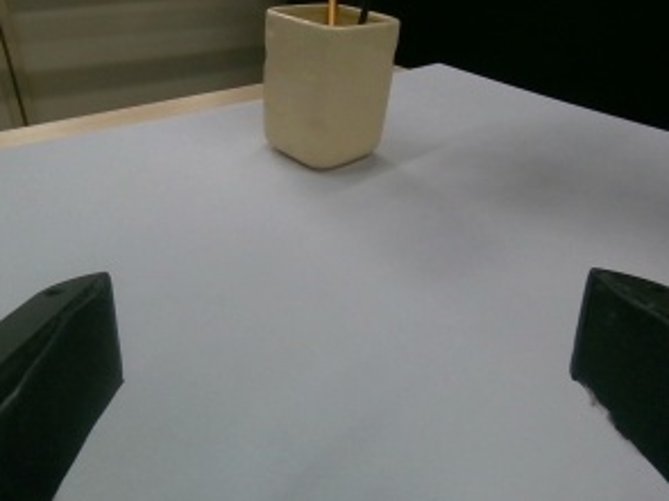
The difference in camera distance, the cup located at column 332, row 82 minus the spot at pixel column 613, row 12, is -0.508 m.
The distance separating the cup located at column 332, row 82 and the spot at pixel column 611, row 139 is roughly 0.333 m.
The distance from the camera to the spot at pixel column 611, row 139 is 0.528 m.
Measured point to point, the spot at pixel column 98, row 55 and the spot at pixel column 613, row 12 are 1.295 m apart.
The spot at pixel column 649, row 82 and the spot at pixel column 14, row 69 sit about 1.458 m from each other.
